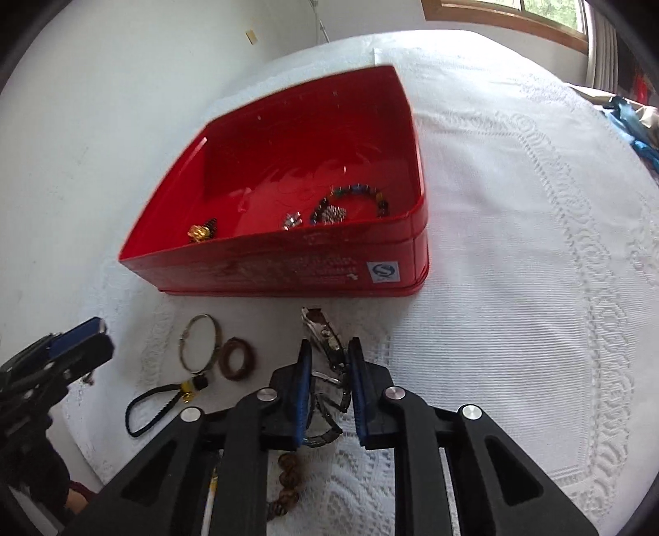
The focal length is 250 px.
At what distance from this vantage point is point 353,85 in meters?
0.215

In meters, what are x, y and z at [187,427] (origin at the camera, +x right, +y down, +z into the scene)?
(-0.043, 0.044, 0.059)

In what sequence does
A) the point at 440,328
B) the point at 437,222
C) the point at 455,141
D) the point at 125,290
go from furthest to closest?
the point at 125,290 → the point at 455,141 → the point at 437,222 → the point at 440,328

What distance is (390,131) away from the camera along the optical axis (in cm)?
22.7

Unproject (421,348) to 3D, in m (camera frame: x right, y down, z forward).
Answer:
(0.051, 0.036, 0.129)

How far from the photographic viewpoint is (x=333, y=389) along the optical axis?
129mm

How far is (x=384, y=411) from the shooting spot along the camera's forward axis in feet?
0.246

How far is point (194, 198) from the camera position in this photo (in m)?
0.267

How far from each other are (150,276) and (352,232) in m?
0.185

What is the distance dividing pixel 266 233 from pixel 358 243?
4.1cm

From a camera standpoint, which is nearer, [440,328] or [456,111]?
[440,328]

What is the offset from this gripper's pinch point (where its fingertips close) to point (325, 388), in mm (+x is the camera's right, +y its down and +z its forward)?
(-3, 21, 1)

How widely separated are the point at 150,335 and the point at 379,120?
1.116ft

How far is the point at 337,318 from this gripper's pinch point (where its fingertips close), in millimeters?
29

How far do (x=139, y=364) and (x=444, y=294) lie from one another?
283 millimetres

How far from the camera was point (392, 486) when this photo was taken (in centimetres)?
9.7

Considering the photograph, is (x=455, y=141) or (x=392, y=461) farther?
(x=455, y=141)

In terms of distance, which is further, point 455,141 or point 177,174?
point 177,174

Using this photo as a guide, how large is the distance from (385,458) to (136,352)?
0.260 metres

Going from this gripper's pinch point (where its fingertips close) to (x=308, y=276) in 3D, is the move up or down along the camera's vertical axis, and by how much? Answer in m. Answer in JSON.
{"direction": "up", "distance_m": 0.040}

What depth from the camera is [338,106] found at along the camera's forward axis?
24.3cm

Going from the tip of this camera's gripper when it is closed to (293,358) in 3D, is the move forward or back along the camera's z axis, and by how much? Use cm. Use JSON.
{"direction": "forward", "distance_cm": 2.2}

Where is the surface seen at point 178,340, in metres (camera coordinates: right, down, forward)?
(-0.134, 0.051, 0.191)

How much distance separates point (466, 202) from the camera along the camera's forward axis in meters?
0.159

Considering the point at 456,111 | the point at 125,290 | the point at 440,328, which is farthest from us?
the point at 125,290

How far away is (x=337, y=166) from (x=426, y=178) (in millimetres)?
87

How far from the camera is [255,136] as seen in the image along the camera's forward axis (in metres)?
0.290
